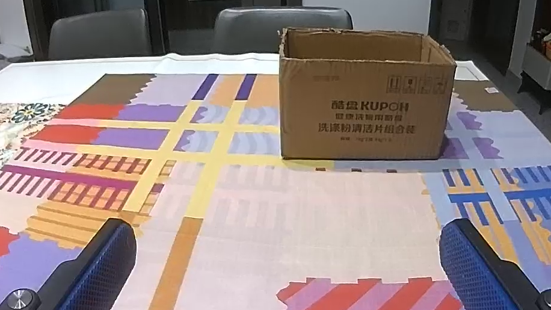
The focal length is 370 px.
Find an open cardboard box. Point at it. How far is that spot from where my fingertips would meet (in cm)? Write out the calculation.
Where the fingertips would meet: pixel (286, 212), depth ≈ 13.1 cm
Open cardboard box: pixel (366, 98), depth ≈ 47.0 cm
Forward = object depth - fingertip depth = 47.0 - 13.1 = 33.9 cm
Right of the fingertips ≈ 10.3 cm
Down from the fingertips ≈ -5.8 cm
Total distance = sqrt(forward^2 + right^2 + down^2) = sqrt(33.9^2 + 10.3^2 + (-5.8)^2) = 35.9 cm
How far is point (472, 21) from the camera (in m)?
3.360
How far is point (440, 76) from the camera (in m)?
0.448
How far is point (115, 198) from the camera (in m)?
0.447
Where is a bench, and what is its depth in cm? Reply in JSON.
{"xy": [231, 248], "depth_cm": 38.0}
